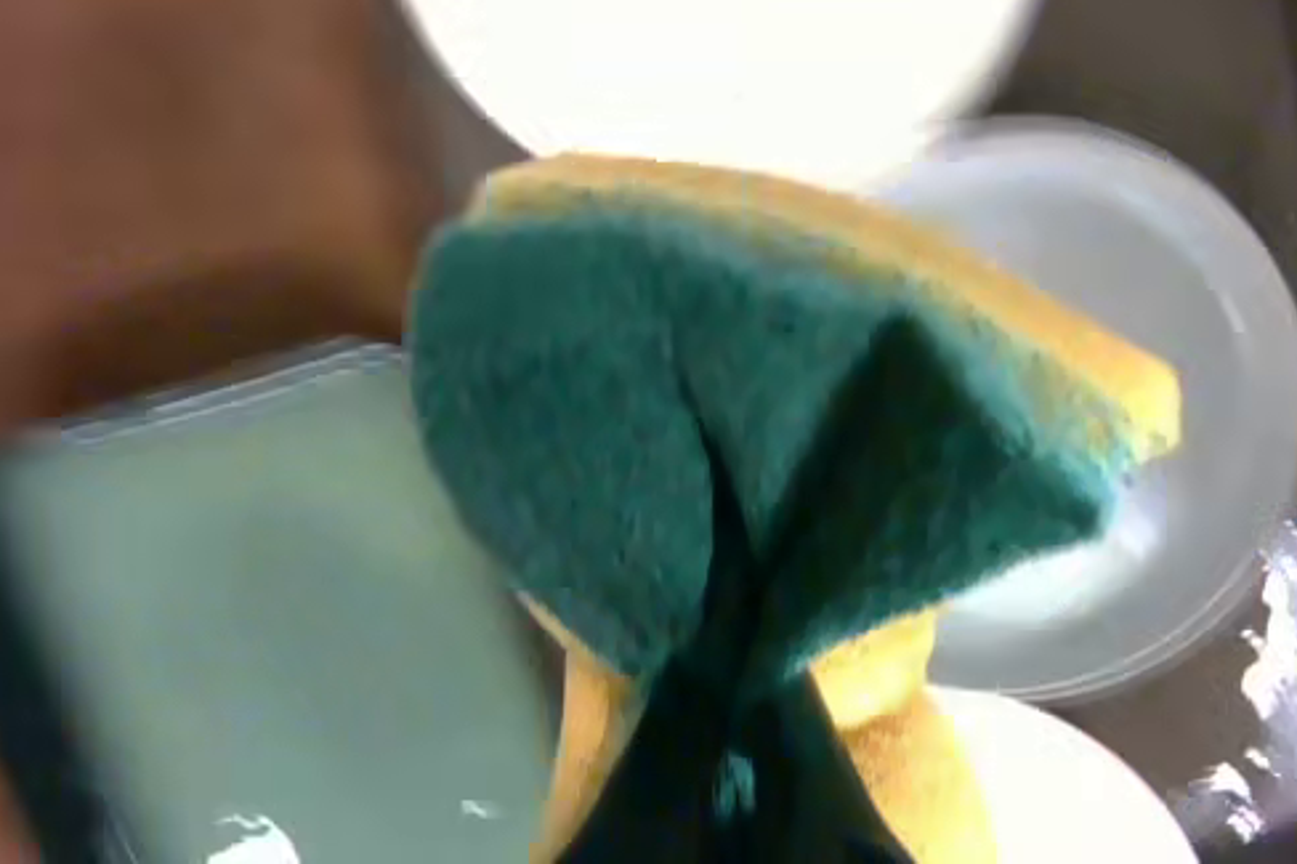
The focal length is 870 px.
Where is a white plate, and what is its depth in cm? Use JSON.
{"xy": [761, 38], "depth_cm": 27.0}
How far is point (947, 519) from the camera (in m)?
0.087
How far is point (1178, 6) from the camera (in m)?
0.268
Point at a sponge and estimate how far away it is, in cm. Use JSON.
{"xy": [663, 301], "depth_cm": 9.1}
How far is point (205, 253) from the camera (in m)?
0.284
